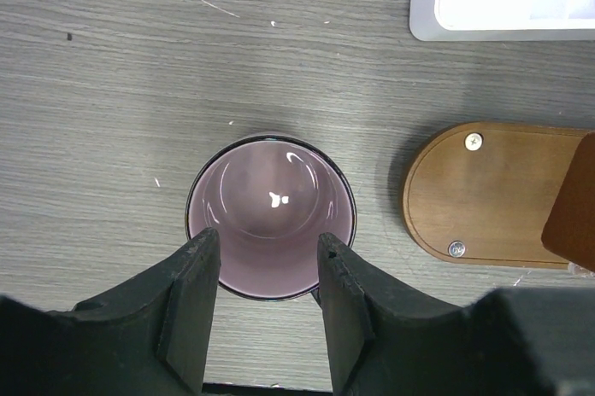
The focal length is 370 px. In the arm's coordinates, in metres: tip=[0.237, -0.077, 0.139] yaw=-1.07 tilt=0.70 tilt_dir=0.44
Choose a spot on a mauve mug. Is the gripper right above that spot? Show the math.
Mauve mug: pixel (272, 197)
Spot straight below the gripper: (261, 192)
Offset right in the image ≈ 0.007 m
Offset up in the image ≈ -0.004 m
Image right, in the arm's axes = (cos(yaw), sin(yaw)) = (cos(-1.07), sin(-1.07)) = (0.480, -0.877)
Image up, in the arm's axes = (-sin(yaw), cos(yaw)) = (0.877, 0.480)
Move = offset right × image right + offset up × image up = 0.007 × (0.480, -0.877) + (-0.004) × (0.877, 0.480) = (0.000, -0.008) m
Goal = tip + move = (0.237, -0.077) + (0.000, -0.008) = (0.237, -0.085) m
Distance to move = √(0.000² + (-0.008)²) = 0.008 m
Lined up (within 0.02 m)? 0.008 < 0.02, so yes
